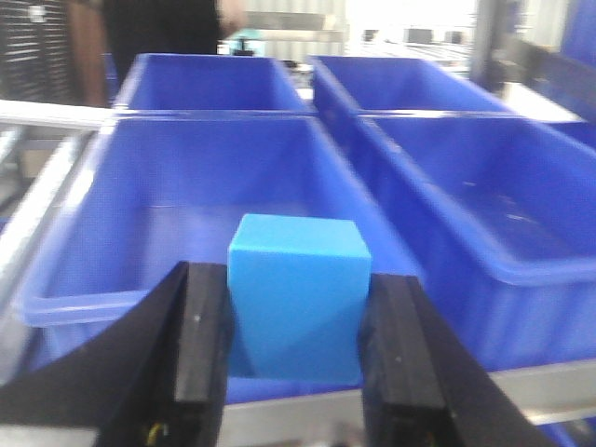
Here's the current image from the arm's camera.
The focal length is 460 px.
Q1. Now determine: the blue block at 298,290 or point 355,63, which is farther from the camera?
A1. Point 355,63.

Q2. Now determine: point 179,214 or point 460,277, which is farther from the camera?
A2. Point 179,214.

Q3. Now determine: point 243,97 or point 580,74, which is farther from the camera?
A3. Point 243,97.

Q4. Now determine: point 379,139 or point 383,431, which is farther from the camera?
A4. Point 379,139.

